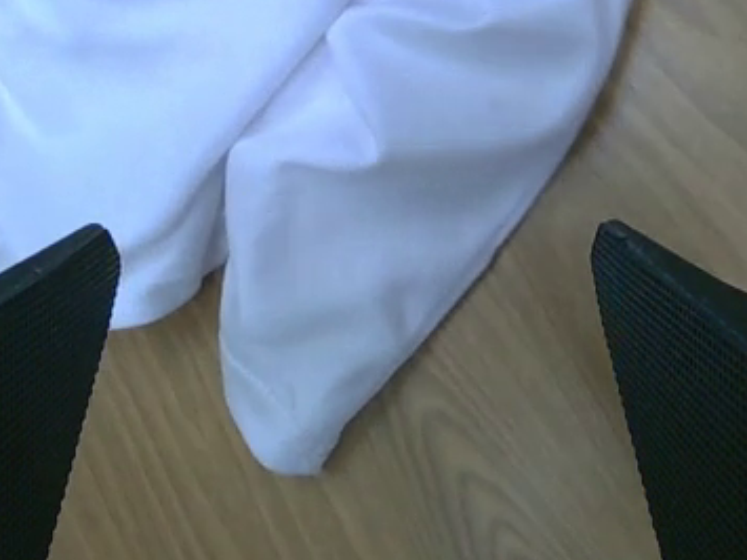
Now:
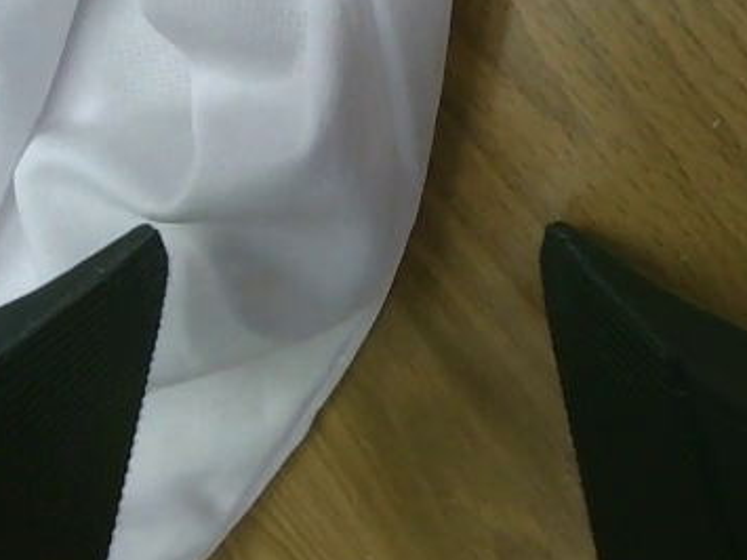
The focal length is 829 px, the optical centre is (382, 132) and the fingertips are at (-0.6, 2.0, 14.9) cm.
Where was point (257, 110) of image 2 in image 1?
out of view
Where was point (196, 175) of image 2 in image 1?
[491, 12]
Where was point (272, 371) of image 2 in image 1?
[474, 203]
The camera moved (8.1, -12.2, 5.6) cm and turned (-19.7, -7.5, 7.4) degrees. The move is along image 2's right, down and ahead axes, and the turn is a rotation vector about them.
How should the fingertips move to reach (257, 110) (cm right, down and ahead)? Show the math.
In image 1: out of view, so can't triangulate
Estimated depth: about 14.2 cm
Right of the camera = (x - centre x) * depth / focal length = (257 - 382) * 14.2 / 829 = -2.1 cm
Down from the camera = (y - centre y) * depth / focal length = (110 - 132) * 14.2 / 829 = -0.4 cm
From the fingertips = (right, down, depth) - fingertips = (-2.1, -0.4, 14.2) - (-0.6, 2.0, 14.9) = (-1.5, -2.4, -0.7) cm
Between the fingers? no
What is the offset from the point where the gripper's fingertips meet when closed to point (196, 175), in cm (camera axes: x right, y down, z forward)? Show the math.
In image 1: (491, 12)
Lens distortion: small
With the camera's turn undone = (491, 12) rotated by (19.7, 7.5, -7.4) degrees = (586, -339)
Parallax in y = -339 - 175 = -514 px
Pixels from centre = -339 - 132 = -471 px
Depth = (focal length * move down - pixels from centre * move ahead) / parallax = (829 * (-12.2) - (-471) * 5.6) / (-514) = (-10113.8 - (-2637.6)) / (-514) = -7476.2 / (-514) = 14.5 cm
Right of the camera = (x - centre x) * depth / focal length = (196 - 382) * 14.5 / 829 = -3.3 cm
Down from the camera = (y - centre y) * depth / focal length = (175 - 132) * 14.5 / 829 = 0.8 cm
From the fingertips = (right, down, depth) - fingertips = (-3.3, 0.8, 14.5) - (-0.6, 2.0, 14.9) = (-2.7, -1.2, -0.4) cm
Between the fingers? maybe
